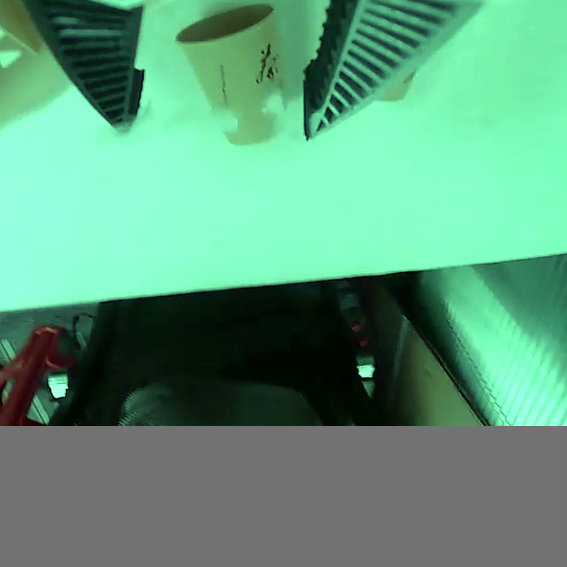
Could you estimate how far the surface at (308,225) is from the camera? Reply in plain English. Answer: Its depth is about 393 mm.
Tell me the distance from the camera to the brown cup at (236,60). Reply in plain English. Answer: That's 271 mm.
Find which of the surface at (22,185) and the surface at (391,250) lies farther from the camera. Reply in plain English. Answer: The surface at (391,250) is further away.
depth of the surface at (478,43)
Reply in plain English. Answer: Its depth is about 345 mm.
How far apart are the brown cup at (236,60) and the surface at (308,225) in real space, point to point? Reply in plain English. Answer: Around 170 mm.
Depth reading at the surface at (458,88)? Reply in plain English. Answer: The camera is 360 mm from the surface at (458,88).
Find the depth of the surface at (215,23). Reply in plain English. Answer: Roughly 314 mm from the viewpoint.
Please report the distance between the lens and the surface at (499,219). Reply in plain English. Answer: Roughly 406 mm from the viewpoint.
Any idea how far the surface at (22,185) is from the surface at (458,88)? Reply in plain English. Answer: Somewhere around 365 mm.
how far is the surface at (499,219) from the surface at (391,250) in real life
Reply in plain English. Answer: 104 mm
